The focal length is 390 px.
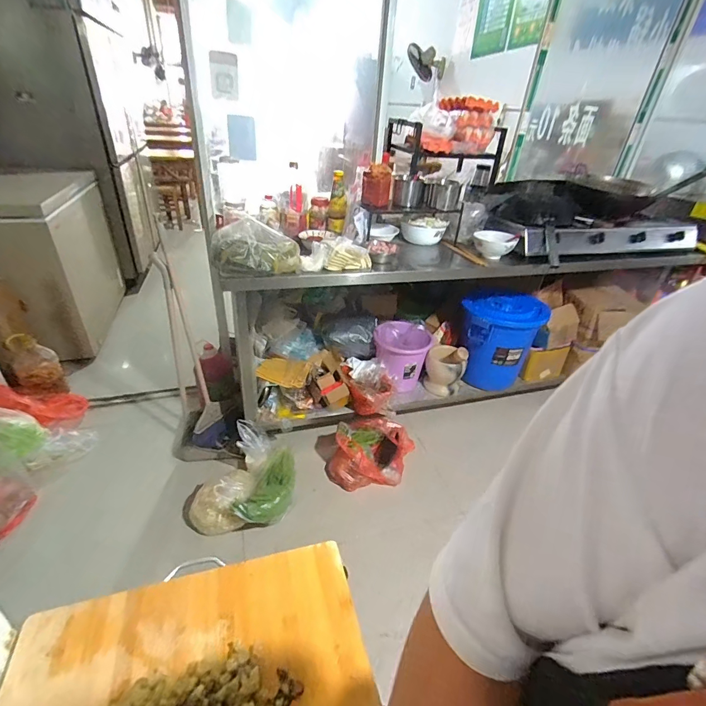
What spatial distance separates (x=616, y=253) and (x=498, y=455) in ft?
3.204

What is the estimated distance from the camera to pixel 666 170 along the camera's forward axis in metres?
2.124

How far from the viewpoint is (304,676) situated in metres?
0.438

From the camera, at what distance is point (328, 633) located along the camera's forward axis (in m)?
0.472

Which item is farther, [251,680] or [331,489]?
[331,489]

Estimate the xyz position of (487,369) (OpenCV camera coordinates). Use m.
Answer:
(0.618, 0.076, 1.777)

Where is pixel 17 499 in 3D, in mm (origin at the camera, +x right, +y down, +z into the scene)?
(-1148, 502, 1319)

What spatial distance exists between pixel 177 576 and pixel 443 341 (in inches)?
62.85

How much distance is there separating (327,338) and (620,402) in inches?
63.71

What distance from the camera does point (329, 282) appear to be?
1.288m

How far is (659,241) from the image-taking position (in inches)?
64.78

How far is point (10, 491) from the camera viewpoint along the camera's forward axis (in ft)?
4.296

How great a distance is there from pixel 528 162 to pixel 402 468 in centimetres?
178.9

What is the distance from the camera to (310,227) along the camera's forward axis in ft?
4.917

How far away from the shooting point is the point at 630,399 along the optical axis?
0.153 metres

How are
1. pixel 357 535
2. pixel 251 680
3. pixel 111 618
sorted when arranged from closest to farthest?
pixel 251 680
pixel 111 618
pixel 357 535

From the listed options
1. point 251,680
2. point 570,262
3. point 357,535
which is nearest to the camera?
point 251,680

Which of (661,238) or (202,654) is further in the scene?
(661,238)

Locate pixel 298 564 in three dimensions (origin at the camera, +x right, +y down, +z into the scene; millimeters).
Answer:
(-76, 292, 532)

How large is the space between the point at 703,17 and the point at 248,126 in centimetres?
209.2

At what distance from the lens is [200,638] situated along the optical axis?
0.461 m

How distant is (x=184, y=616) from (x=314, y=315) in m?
1.593

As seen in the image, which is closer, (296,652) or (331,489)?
(296,652)
